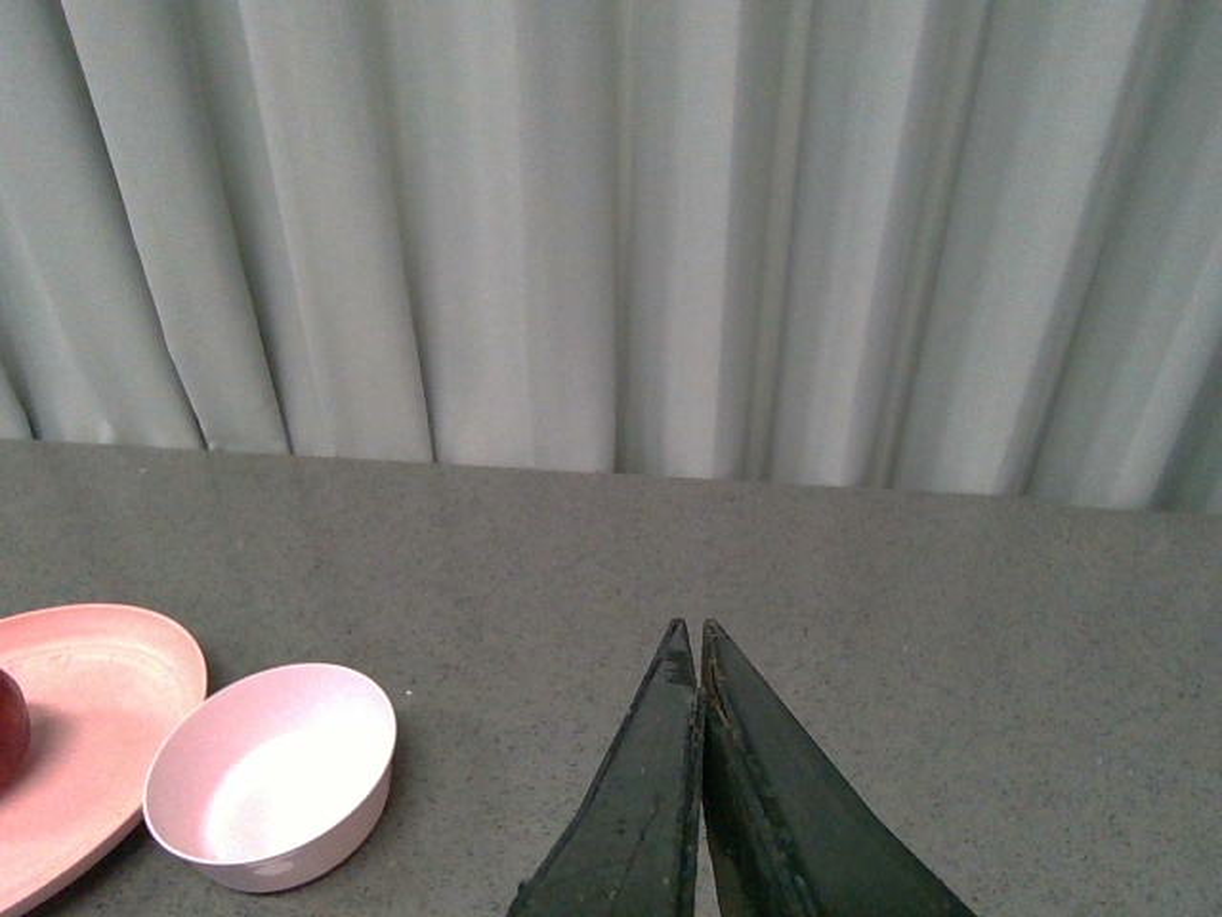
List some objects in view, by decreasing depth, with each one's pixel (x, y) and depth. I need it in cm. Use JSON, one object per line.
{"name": "white curtain", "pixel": [936, 245], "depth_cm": 63.5}
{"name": "pink plate", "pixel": [104, 686], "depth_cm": 48.2}
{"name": "pink bowl", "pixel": [279, 776], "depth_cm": 42.1}
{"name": "dark red apple", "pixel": [14, 711], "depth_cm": 41.5}

